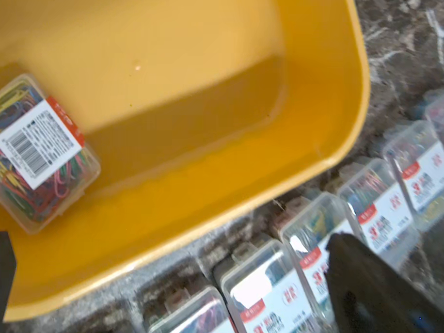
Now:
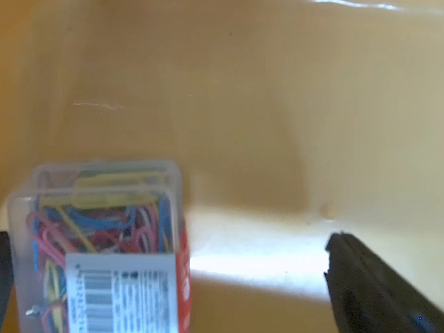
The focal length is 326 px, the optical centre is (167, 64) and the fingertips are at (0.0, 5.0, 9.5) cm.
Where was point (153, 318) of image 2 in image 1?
[55, 134]
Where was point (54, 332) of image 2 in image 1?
[13, 186]
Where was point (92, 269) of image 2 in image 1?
[11, 135]
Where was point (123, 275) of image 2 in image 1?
[28, 126]
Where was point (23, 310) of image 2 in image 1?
out of view
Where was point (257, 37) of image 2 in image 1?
out of view
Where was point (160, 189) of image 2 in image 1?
[26, 84]
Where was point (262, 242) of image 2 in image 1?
[109, 94]
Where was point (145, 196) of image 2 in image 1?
[20, 93]
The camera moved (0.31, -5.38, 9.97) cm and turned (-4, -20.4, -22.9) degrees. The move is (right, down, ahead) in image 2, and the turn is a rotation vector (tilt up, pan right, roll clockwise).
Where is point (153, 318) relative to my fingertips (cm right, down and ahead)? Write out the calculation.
In image 1: (55, 134)
Lens distortion: small
With the camera's turn undone = (55, 134) rotated by (4, 20.4, 22.9) degrees = (160, 84)
Parallax in y = 84 - 318 = -234 px
Pixels from centre = 84 - 64 = 20 px
Depth = (focal length × move down - pixels from centre × move ahead) / parallax = (326 × (-5.38) - 20 × 9.97) / (-234) = (-1753.88 - 199.4) / (-234) = -1953.28 / (-234) = 8.3 cm
Right of the camera ≈ -0.4 cm
Down from the camera ≈ 6.1 cm
From the fingertips = (right, down, depth) - fingertips = (-0.4, 6.1, 8.3) - (0.0, 5.0, 9.5) = (-0.4, 1.1, -1.2) cm
Is that point where the fingertips would close? yes
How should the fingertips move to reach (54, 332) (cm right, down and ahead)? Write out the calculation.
In image 1: (13, 186)
Lens distortion: small
With the camera's turn undone = (13, 186) rotated by (4, 20.4, 22.9) degrees = (112, 110)
Parallax in y = 110 - 332 = -222 px
Pixels from centre = 110 - 64 = 46 px
Depth = (focal length × move down - pixels from centre × move ahead) / parallax = (326 × (-5.38) - 46 × 9.97) / (-222) = (-1753.88 - 458.62) / (-222) = -2212.5 / (-222) = 10.0 cm
Right of the camera ≈ -3.5 cm
Down from the camera ≈ 7.7 cm
From the fingertips = (right, down, depth) - fingertips = (-3.5, 7.7, 10.0) - (0.0, 5.0, 9.5) = (-3.5, 2.7, 0.5) cm
Is that point where the fingertips would close? no
